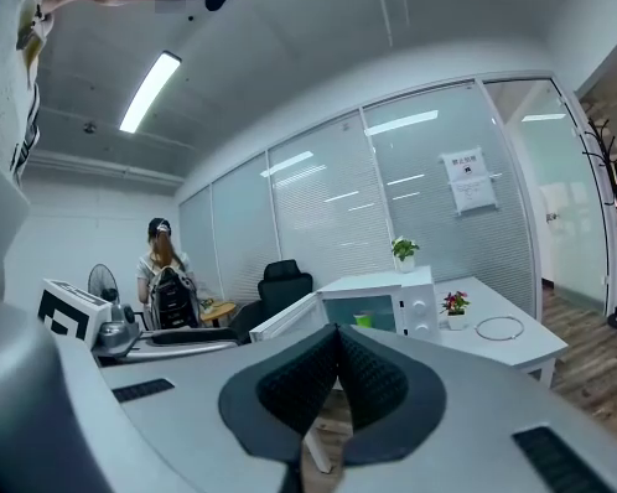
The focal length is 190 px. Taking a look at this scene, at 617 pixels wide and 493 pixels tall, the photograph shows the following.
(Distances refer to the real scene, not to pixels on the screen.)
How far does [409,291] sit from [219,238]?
2.56m

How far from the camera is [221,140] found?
2486 mm

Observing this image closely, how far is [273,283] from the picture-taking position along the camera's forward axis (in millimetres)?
1798

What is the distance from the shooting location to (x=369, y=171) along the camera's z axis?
146.5cm

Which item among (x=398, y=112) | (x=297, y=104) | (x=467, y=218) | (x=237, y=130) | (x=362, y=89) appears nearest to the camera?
(x=467, y=218)

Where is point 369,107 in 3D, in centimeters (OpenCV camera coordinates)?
(54.3, -130.7, 140.6)

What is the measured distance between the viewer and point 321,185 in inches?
67.37

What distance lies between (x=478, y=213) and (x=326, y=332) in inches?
62.85

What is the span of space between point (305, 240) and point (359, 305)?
1.19 m

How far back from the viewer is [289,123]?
186.3cm

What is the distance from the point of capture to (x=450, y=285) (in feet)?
3.62

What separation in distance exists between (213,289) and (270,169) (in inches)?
76.57

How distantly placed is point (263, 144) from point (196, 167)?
1.60 meters

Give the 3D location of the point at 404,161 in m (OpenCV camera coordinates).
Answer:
(0.779, -0.697, 1.307)

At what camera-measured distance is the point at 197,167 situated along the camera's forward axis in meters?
2.83

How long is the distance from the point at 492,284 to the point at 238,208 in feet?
8.99

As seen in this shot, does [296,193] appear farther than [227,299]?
No

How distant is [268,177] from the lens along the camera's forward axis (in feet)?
6.69

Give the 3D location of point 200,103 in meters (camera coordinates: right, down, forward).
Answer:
(-1.807, -2.195, 2.323)

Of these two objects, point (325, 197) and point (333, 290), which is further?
point (325, 197)

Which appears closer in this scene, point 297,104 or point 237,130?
point 297,104

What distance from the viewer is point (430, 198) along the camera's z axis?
1.23m

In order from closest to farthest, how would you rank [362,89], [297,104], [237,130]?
[362,89]
[297,104]
[237,130]
